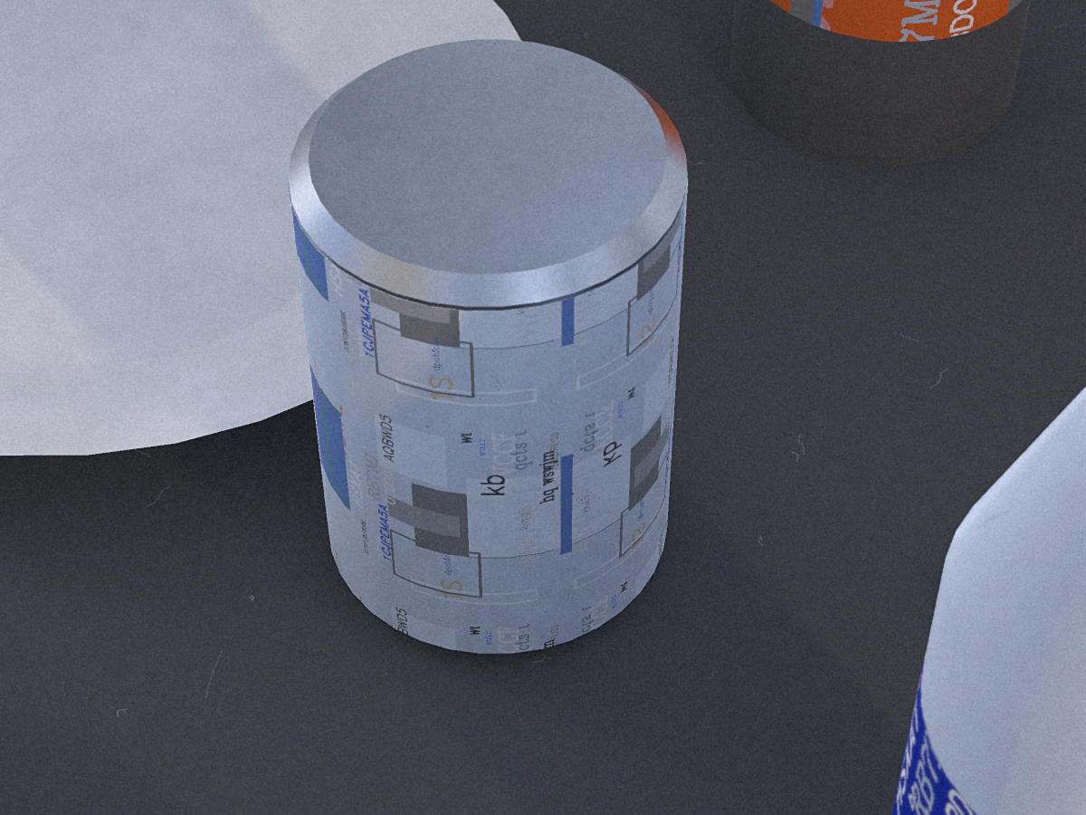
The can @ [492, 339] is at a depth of 391mm.
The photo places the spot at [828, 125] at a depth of 565mm.
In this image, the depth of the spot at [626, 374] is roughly 413mm.
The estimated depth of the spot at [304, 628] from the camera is 470mm.
